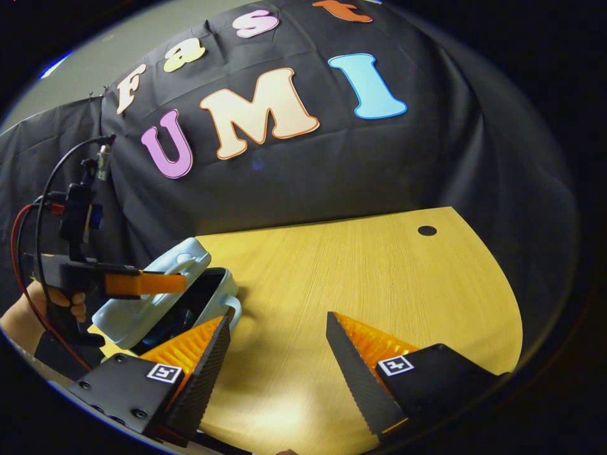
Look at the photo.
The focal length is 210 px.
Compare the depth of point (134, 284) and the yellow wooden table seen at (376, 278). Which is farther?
That's the yellow wooden table seen at (376, 278).
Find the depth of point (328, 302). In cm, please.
Looks like 40.4 cm.
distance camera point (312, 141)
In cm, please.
Looks like 63.7 cm.
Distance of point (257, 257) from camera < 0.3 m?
Nope.
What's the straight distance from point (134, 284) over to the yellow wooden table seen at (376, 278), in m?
Best guess: 0.455 m.
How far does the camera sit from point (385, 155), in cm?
Close to 61.4 cm.
